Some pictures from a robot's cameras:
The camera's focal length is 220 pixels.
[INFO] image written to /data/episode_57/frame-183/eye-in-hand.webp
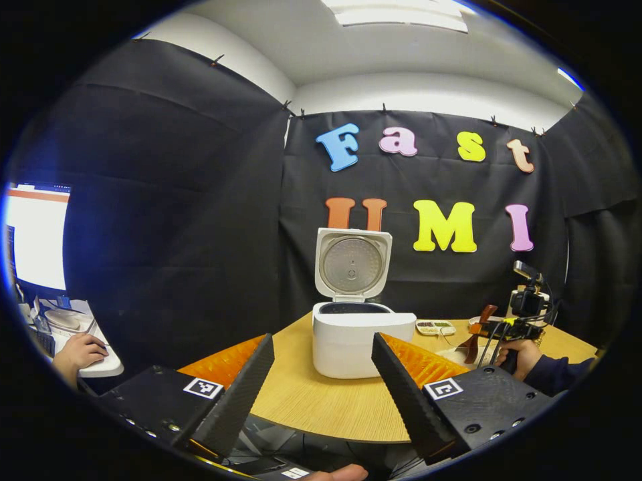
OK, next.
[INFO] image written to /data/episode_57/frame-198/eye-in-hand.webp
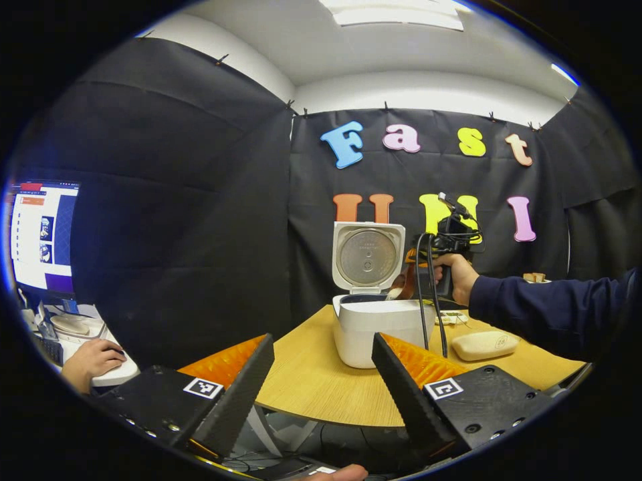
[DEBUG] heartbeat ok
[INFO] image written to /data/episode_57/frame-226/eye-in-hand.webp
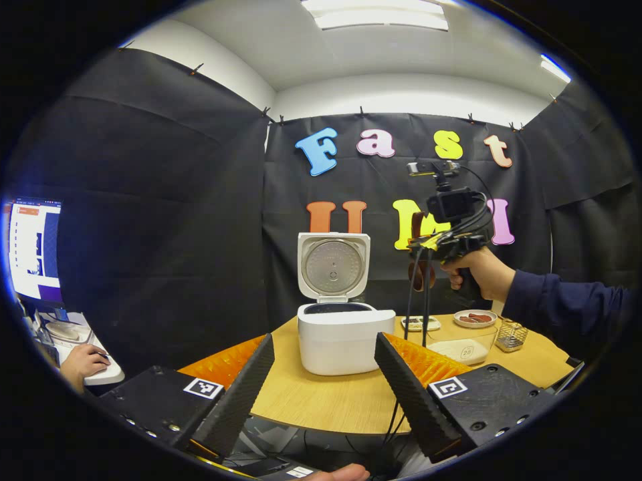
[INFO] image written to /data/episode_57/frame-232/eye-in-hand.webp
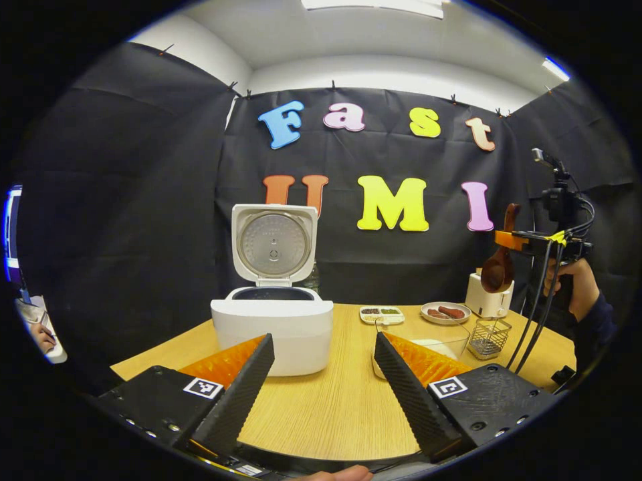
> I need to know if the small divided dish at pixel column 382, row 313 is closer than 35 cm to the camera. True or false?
False
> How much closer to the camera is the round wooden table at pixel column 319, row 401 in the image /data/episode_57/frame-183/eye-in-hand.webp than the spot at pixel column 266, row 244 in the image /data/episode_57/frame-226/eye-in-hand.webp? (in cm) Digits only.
87
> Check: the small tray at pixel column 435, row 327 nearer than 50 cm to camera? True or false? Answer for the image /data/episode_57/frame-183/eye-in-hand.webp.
False
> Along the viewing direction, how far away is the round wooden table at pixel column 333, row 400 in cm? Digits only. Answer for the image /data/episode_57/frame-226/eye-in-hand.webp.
30
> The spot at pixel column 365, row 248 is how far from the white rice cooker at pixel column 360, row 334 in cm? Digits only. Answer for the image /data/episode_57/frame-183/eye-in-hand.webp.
32
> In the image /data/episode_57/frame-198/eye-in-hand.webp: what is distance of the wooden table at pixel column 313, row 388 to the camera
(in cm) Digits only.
31
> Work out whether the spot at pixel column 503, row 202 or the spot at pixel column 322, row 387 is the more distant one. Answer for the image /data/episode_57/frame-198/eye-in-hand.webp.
spot at pixel column 503, row 202
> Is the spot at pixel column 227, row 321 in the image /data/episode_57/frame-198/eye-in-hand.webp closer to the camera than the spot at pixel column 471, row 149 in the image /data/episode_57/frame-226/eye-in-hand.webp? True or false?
True
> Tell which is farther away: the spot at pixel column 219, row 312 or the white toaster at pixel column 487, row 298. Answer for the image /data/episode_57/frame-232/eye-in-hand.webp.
white toaster at pixel column 487, row 298
